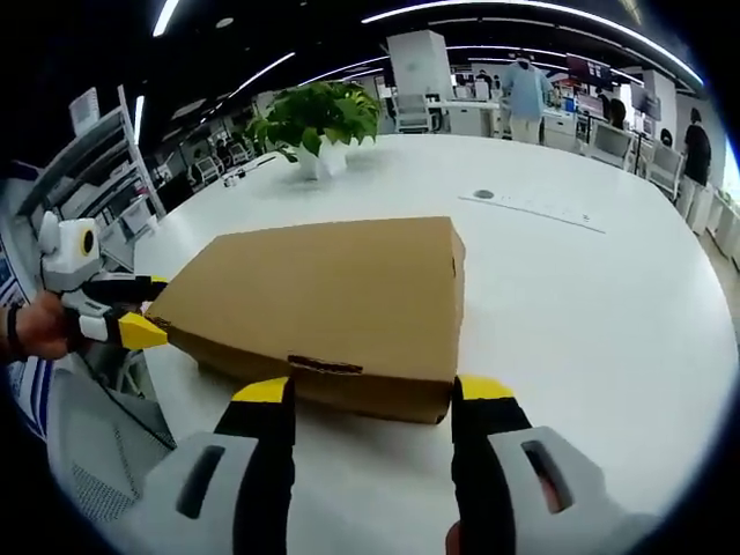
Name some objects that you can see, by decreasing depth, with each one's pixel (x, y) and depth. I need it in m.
- gray mesh chair: [241, 155]; 4.624 m
- gray mesh chair: [413, 115]; 2.653 m
- white cabinet: [467, 121]; 2.366 m
- green potted plant: [311, 125]; 0.515 m

